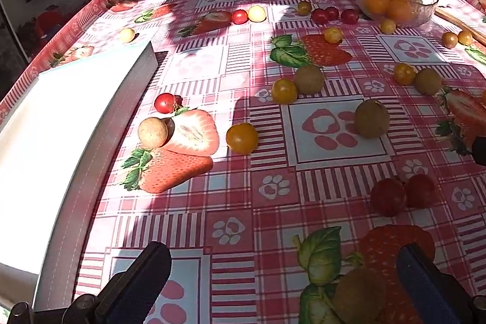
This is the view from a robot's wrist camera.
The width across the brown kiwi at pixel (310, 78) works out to 2.5 centimetres.
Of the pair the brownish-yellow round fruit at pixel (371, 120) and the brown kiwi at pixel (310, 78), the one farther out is the brown kiwi.
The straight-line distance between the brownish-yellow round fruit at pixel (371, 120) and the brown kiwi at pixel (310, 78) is 6.5 centimetres.
